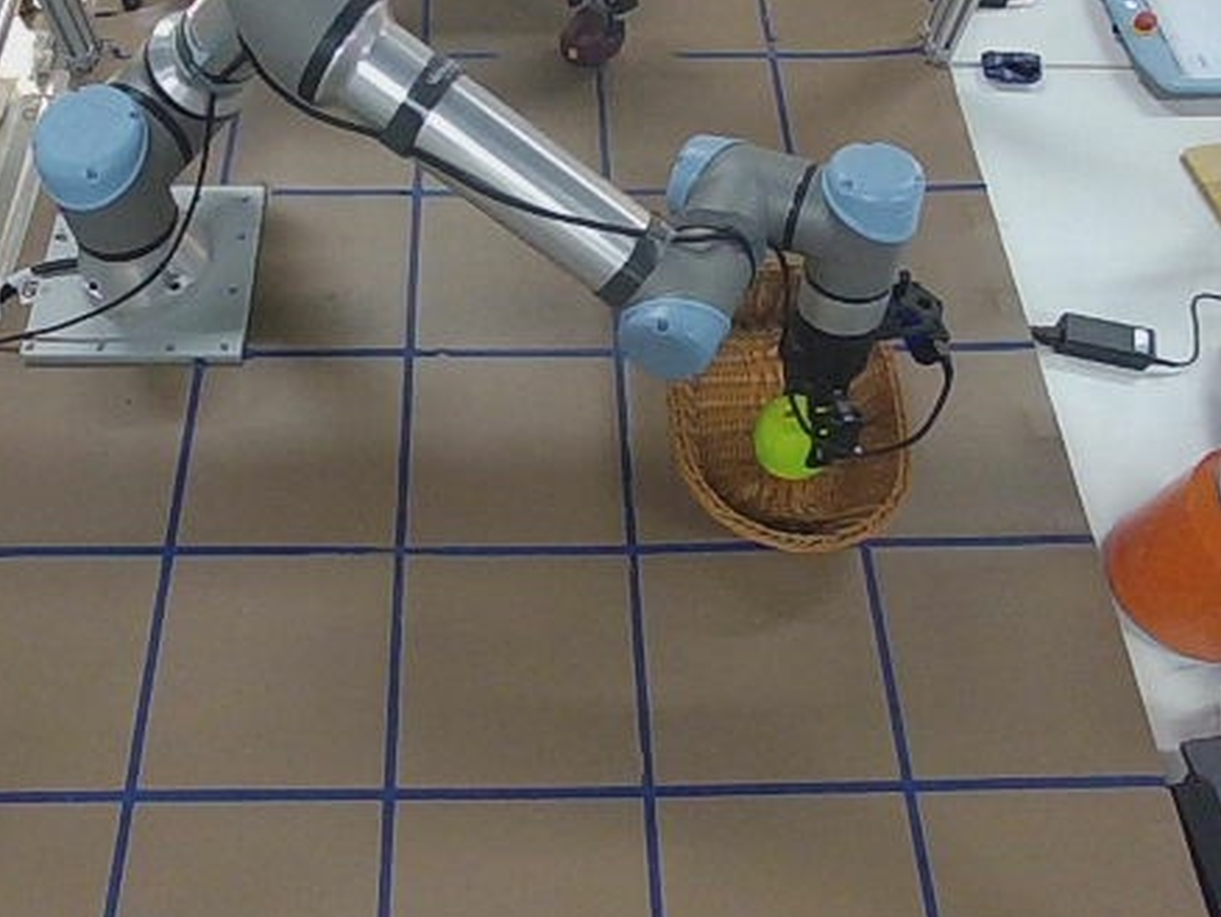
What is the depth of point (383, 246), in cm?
125.7
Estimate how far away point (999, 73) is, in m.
1.494
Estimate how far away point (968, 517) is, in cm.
107.8
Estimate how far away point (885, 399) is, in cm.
107.7
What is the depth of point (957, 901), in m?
0.898
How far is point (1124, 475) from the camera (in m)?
1.185
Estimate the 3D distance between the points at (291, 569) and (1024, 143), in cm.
115.2
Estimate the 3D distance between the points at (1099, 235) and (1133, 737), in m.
0.689
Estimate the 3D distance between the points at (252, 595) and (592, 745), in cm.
37.0
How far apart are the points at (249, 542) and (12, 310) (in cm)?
42.7
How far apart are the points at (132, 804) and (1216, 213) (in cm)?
148.4
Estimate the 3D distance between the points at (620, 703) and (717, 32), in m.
0.952
